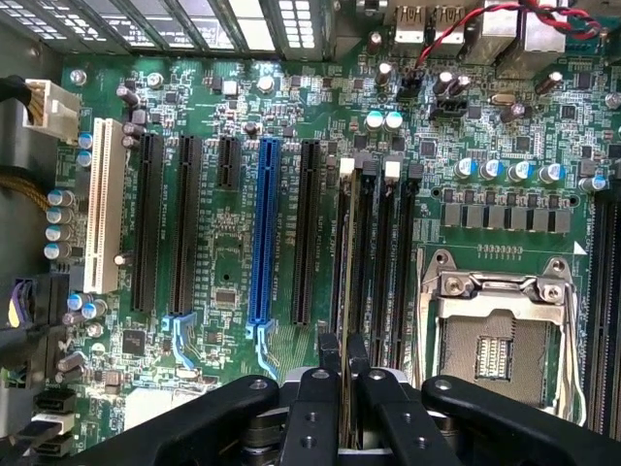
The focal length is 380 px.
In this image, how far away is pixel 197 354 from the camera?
197 millimetres

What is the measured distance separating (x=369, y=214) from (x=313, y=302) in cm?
5.2

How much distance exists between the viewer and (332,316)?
0.627ft

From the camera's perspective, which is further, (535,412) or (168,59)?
(168,59)

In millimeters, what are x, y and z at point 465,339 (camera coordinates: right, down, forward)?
(76, 50, 185)

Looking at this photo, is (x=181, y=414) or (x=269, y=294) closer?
(x=181, y=414)

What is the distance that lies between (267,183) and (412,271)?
0.274 feet

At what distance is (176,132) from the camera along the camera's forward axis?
0.648ft

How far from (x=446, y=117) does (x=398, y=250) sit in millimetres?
71

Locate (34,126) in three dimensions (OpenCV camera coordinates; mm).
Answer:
(-129, -52, 176)

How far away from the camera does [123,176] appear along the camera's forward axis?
7.71 inches

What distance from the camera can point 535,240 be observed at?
186mm

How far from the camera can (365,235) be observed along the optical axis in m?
0.188

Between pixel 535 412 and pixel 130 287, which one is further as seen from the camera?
pixel 130 287

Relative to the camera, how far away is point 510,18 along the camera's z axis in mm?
160

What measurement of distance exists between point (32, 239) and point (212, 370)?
0.114 metres

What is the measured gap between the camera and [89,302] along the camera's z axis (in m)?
0.193

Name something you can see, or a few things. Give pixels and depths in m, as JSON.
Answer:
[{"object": "cpu socket", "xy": [495, 340], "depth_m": 0.185}, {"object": "ram", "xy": [345, 254], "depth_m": 0.188}]
